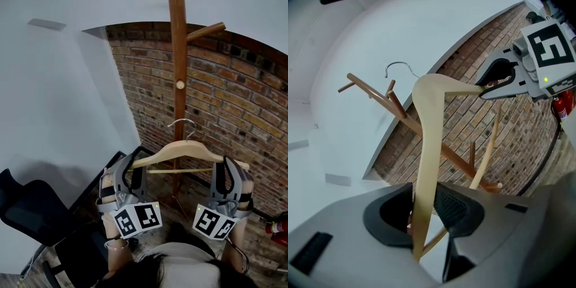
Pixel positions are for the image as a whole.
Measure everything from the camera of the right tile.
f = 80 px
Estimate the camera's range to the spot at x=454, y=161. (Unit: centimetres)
26.4

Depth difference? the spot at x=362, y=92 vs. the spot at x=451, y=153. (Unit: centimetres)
13.0

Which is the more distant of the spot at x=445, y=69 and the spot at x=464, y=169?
spot at x=445, y=69

